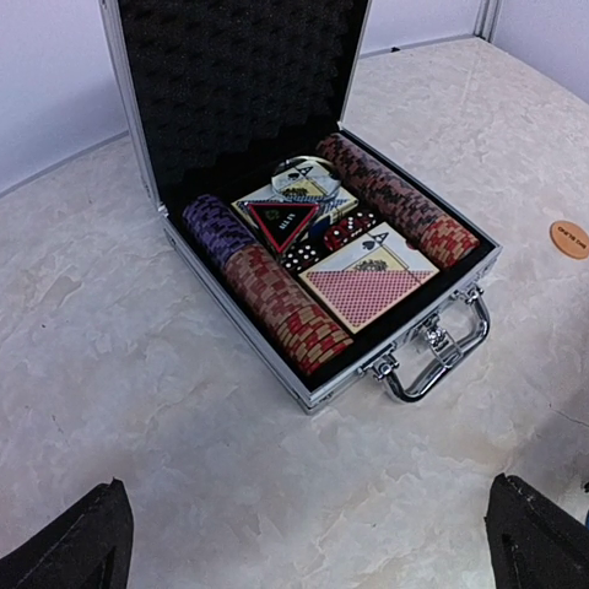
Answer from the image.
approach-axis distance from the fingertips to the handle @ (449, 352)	0.19m
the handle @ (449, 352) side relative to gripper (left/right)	right
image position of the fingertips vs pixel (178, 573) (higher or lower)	higher
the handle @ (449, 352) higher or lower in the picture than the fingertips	higher
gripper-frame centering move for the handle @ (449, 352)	0.11m right, 0.08m down
